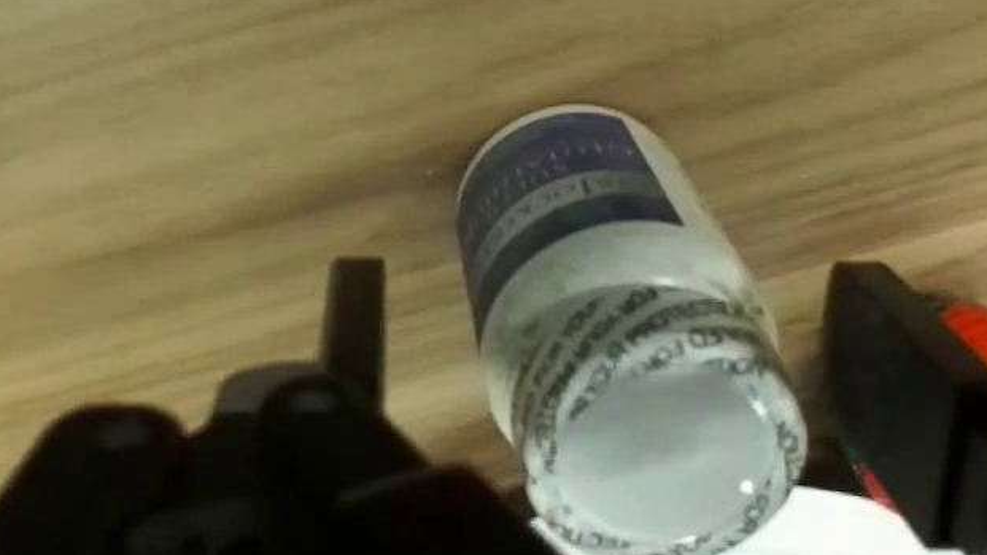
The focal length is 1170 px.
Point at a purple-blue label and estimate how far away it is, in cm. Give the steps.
Position in the image: (563, 182)
Edges: (462, 251), (642, 151)
Size in the image = √((642 - 462)² + (251 - 151)²) = 206 px
True size ≈ 3.6 cm
Depth = focal length × true size / size in the image = 1170 × 3.6 / 206 = 20.4 cm
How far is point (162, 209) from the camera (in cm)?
23.6
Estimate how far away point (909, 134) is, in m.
0.234
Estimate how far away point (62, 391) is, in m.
0.252
